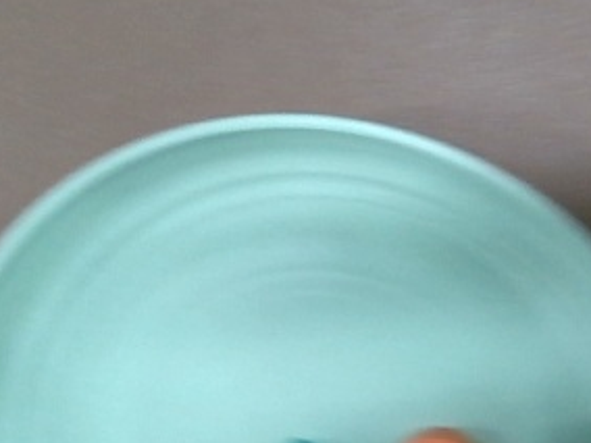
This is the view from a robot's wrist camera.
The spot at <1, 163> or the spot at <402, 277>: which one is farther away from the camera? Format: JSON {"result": "spot at <1, 163>"}
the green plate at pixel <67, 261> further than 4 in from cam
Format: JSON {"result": true}
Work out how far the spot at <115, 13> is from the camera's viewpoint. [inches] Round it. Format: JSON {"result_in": 9}
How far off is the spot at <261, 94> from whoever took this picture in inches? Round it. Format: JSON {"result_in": 8}
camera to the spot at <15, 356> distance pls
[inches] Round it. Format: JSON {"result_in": 9}
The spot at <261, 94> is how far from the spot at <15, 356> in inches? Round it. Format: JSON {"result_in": 4}
